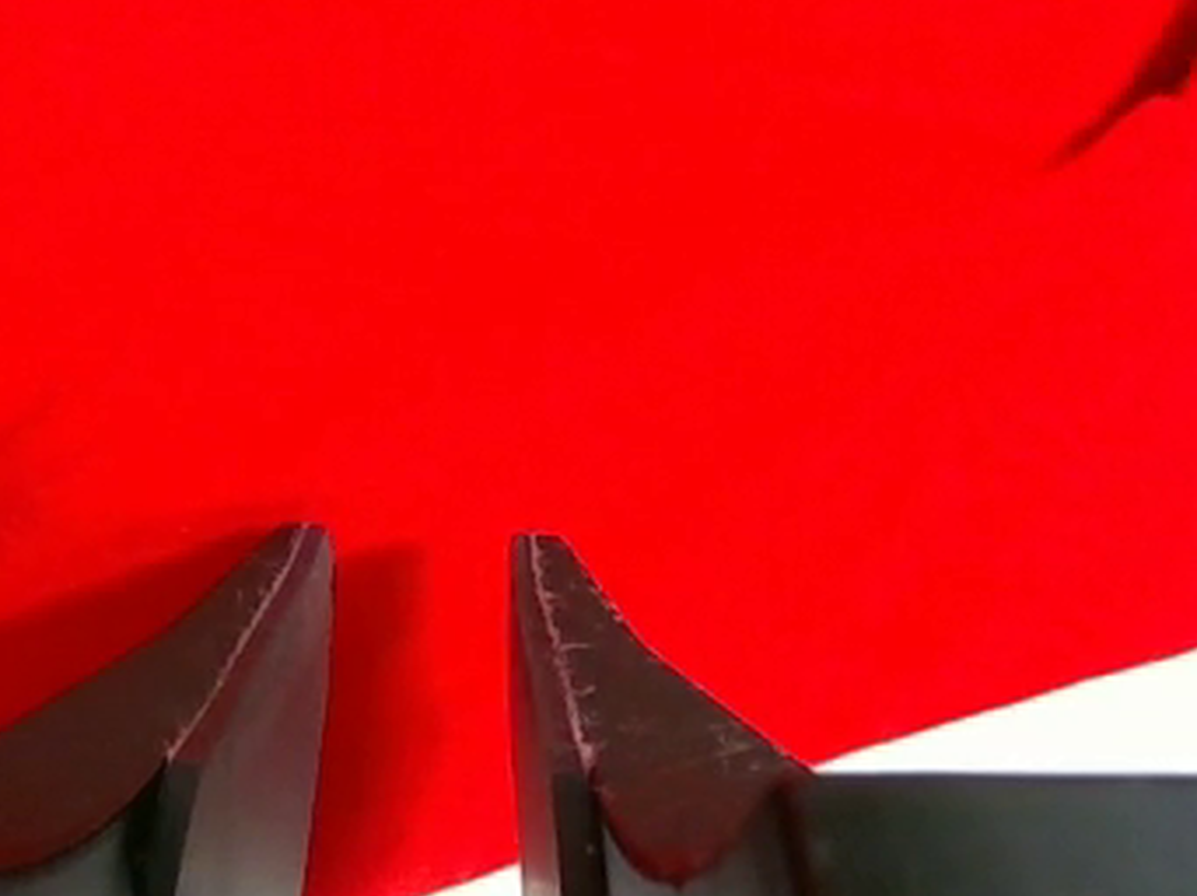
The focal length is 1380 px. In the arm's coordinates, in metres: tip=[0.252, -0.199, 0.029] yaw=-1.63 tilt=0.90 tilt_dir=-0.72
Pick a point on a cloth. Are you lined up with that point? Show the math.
Cloth: pixel (57, 78)
Where the gripper would land if lowered straight down: (322, 521)
Error right in the image ≈ -0.028 m
Error up in the image ≈ 0.051 m
Image right, in the arm's axes = (cos(yaw), sin(yaw)) = (cos(-1.63), sin(-1.63)) = (-0.059, -0.998)
Image up, in the arm's axes = (-sin(yaw), cos(yaw)) = (0.998, -0.059)
Move = error right × image right + error up × image up = -0.028 × (-0.059, -0.998) + 0.051 × (0.998, -0.059) = (0.053, 0.025) m
Goal = tip + move = (0.252, -0.199) + (0.053, 0.025) = (0.305, -0.174) m
Distance to move = √(0.053² + 0.025²) = 0.059 m
Lined up (within 0.02 m)? 0.059 ≥ 0.02, so no
